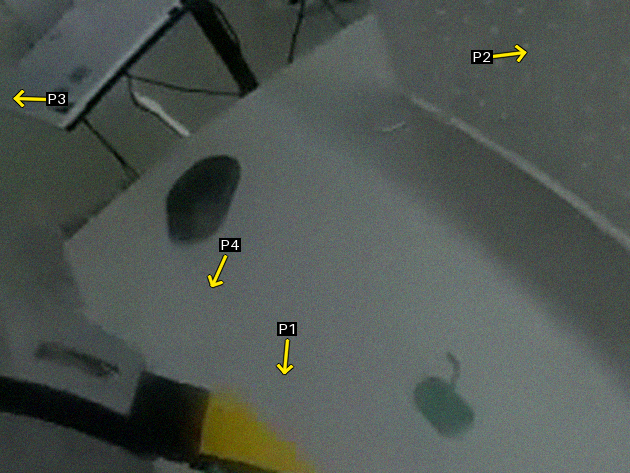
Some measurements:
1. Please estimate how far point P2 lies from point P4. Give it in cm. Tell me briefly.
The direct distance between point P2 and point P4 works out to 31.4 cm.
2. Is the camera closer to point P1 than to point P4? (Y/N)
Y
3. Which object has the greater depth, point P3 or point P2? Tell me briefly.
Comparing point P2 and point P3, the more distant object is point P3.
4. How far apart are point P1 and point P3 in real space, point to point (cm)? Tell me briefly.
Straight-line distance, point P1 to point P3: 58.4 cm.
